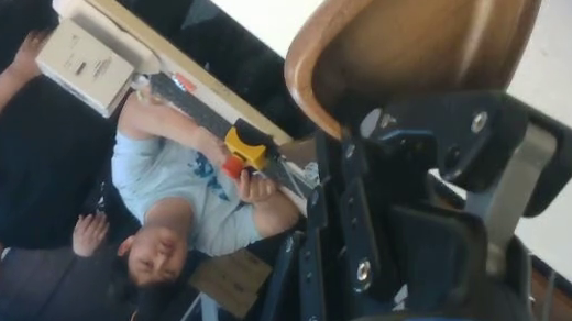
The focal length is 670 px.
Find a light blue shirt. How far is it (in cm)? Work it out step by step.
Pixel: (154, 169)
Endpoints: (112, 160), (256, 229)
Span in the image = √((256 - 112)² + (229 - 160)²) = 160 px
Physical span ≈ 43.9 cm
Depth = focal length × physical span / span in the image = 670 × 43.9 / 160 = 183.8 cm
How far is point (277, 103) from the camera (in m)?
1.408
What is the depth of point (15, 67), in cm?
182.8
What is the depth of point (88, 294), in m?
4.169
